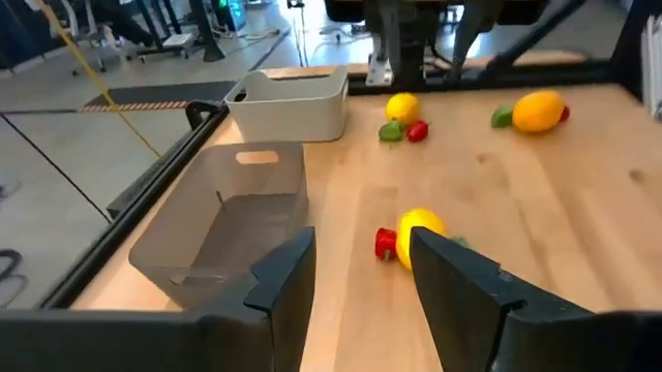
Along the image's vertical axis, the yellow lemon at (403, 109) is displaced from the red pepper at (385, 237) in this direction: up.
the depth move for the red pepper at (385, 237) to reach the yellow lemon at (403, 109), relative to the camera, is farther
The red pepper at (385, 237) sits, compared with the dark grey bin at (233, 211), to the right in the photo.
